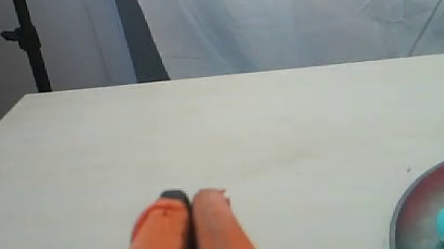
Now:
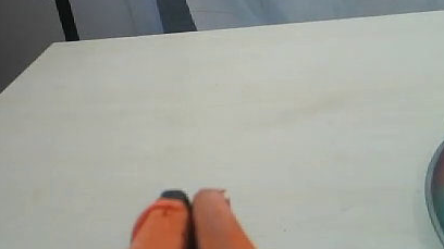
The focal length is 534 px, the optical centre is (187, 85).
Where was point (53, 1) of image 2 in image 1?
[25, 52]
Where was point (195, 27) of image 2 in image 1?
[167, 76]
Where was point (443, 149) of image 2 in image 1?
[404, 200]
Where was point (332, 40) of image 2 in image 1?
[298, 89]
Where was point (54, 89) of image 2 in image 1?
[27, 145]
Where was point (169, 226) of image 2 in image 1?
on the gripper
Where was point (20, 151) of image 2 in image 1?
out of view
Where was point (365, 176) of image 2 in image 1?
[332, 228]
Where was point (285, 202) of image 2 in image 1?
out of view
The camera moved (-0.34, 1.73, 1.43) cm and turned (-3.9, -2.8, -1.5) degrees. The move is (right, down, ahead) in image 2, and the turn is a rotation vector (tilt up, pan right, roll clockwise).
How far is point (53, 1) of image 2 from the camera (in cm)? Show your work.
In image 1: (25, 52)
Lens distortion: small
Without the rotation = (25, 52) rotated by (3.9, 2.8, 1.5) degrees = (54, 12)
Parallax in y = 12 - 1 = 11 px
Pixels from centre = 12 - 85 = -73 px
Depth = (focal length * move down - pixels from centre * move ahead) / parallax = (534 * 1.73 - (-73) * 1.43) / 11 = (923.82 - (-104.39)) / 11 = 1028.21 / 11 = 93.5 cm
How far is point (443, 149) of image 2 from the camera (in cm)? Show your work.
In image 1: (404, 200)
Lens distortion: small
Without the rotation = (404, 200) rotated by (3.9, 2.8, 1.5) degrees = (429, 170)
Parallax in y = 170 - 149 = 21 px
Pixels from centre = 170 - 85 = 85 px
Depth = (focal length * move down - pixels from centre * move ahead) / parallax = (534 * 1.73 - 85 * 1.43) / 21 = (923.82 - 121.55) / 21 = 802.27 / 21 = 38.2 cm
